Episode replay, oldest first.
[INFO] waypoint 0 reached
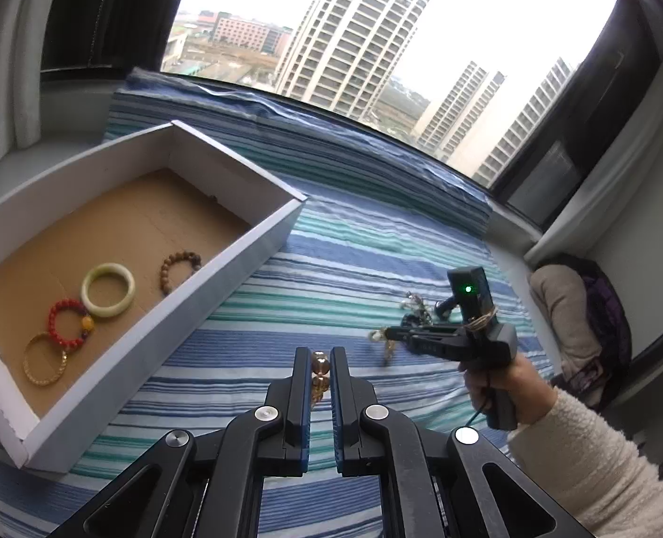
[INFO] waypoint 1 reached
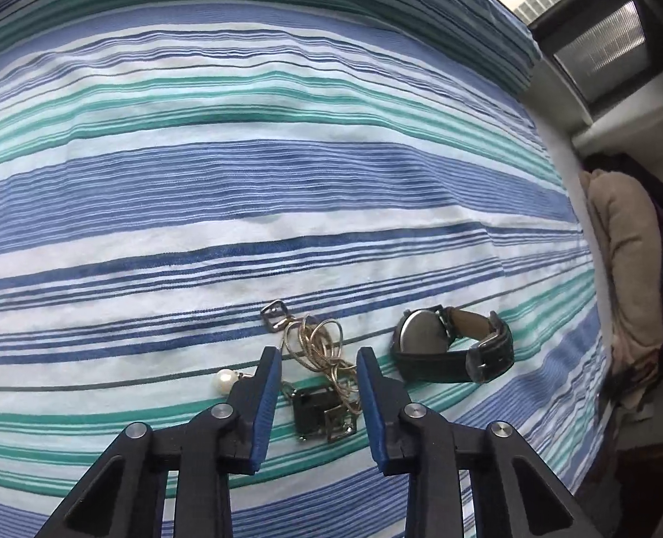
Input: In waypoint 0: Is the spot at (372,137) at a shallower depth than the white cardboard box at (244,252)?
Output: No
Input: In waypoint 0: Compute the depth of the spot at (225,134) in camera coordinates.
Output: 57.0 cm
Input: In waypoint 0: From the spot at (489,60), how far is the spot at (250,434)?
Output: 110.5 cm
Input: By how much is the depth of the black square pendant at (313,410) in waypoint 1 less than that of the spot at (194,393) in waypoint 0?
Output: 15.3 cm
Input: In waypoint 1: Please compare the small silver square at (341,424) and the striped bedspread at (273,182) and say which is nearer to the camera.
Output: The small silver square
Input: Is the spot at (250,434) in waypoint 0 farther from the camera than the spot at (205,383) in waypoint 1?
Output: No
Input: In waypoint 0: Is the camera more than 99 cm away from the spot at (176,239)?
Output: No
